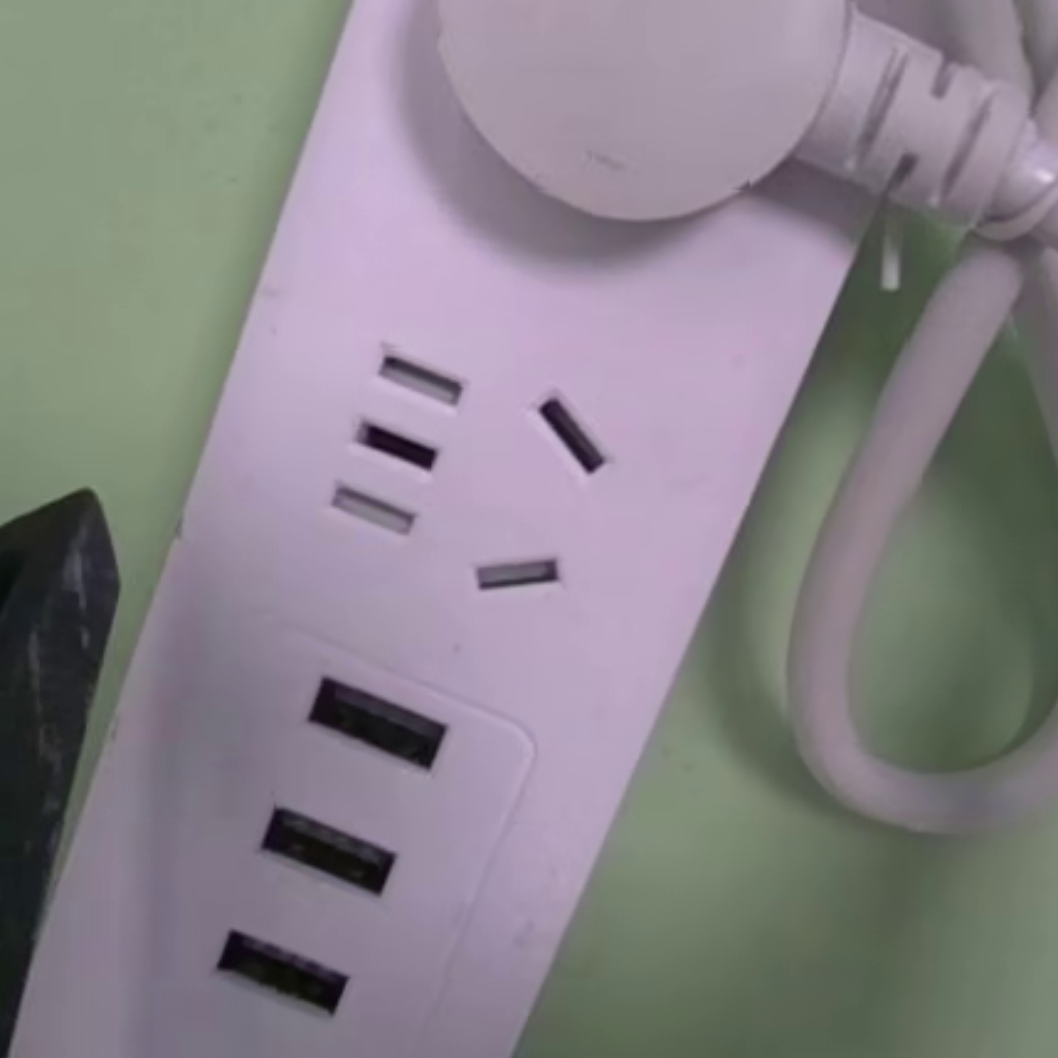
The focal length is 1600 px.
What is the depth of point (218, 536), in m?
0.15
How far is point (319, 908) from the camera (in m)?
0.16
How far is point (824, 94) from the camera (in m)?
0.12
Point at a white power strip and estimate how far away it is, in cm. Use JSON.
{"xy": [509, 390], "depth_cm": 14.4}
